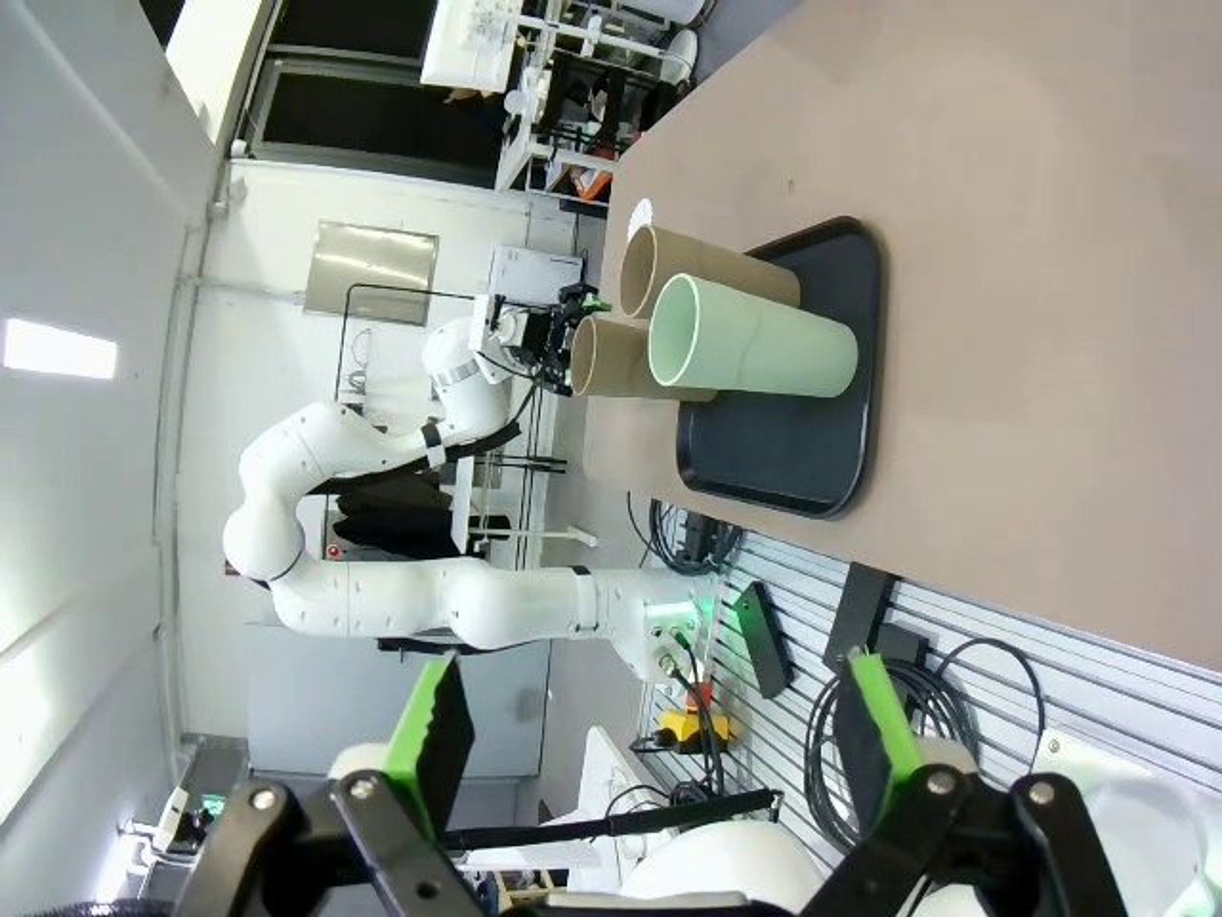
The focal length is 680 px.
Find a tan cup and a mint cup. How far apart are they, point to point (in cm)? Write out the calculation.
Tan cup: at (659, 253), depth: about 55.6 cm
Mint cup: at (718, 335), depth: about 48.1 cm
Difference in the image plane: about 9.5 cm
Depth difference = 55.6 - 48.1 = 7.5 cm
Distance = sqrt(difference in the image plane^2 + depth difference^2) = sqrt(9.5^2 + 7.5^2) = 12.1 cm
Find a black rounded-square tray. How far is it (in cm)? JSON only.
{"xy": [787, 453], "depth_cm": 63.1}
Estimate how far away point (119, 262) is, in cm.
256.4
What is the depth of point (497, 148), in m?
4.436
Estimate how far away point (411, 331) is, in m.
4.260
